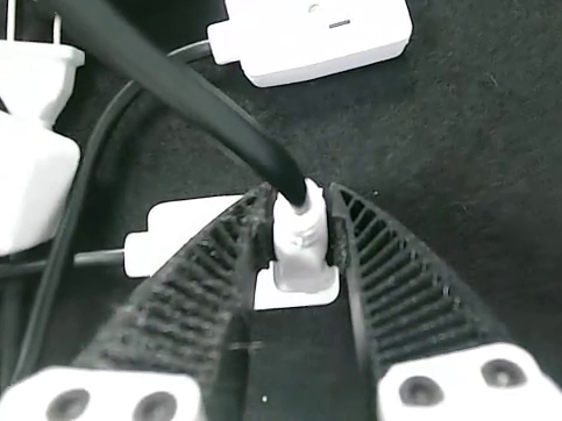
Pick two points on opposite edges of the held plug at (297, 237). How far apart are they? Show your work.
True size ≈ 1.2 cm
Edges: (274, 242), (328, 232)
Size in the image = √((328 − 274)² + (242 − 232)²) = 55 px
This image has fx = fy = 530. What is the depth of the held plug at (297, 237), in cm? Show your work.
Depth = focal length × true size / size in the image = 530 × 1.2 / 55 = 11.6 cm
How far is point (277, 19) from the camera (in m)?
0.146
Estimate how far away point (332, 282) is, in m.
0.128
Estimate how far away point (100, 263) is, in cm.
14.8
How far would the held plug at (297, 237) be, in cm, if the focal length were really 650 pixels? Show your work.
Depth = focal length × true size / size in the image = 650 × 1.2 / 55 = 14.2 cm
